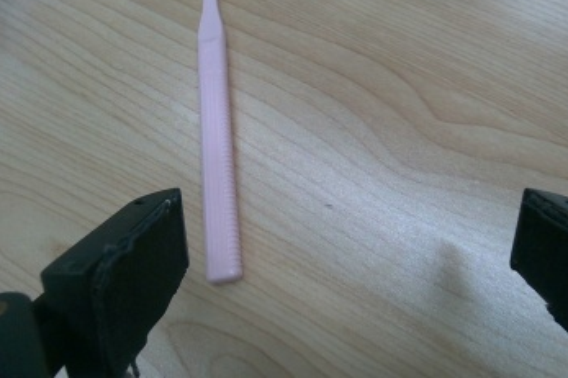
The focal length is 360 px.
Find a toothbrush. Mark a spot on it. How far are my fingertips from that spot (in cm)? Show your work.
Where the fingertips would meet: pixel (345, 202), depth ≈ 11.2 cm
Toothbrush: pixel (218, 157), depth ≈ 14.1 cm
Forward = object depth - fingertip depth = 14.1 - 11.2 = 2.9 cm
Right of the fingertips ≈ -4.8 cm
Down from the fingertips ≈ -1.6 cm
Straight-line distance = √(forward² + right² + down²) = √(2.9² + (-4.8)² + (-1.6)²) = 5.8 cm
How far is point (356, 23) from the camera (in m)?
0.16
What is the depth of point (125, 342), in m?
0.06
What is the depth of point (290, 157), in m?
0.14
